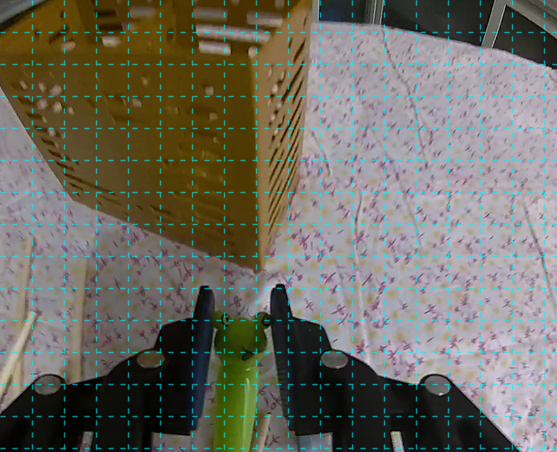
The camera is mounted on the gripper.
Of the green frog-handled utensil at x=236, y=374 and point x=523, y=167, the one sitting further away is point x=523, y=167.
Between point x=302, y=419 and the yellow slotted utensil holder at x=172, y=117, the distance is 10.3 cm.
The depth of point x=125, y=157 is 14.5 cm.
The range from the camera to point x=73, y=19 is 15.3 cm.
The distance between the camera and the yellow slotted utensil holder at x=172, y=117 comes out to 11.3 cm.
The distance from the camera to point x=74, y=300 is 17.7 cm.
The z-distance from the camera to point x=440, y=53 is 32.1 cm.
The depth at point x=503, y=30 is 71.1 cm.
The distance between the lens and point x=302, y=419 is 6.5 cm.
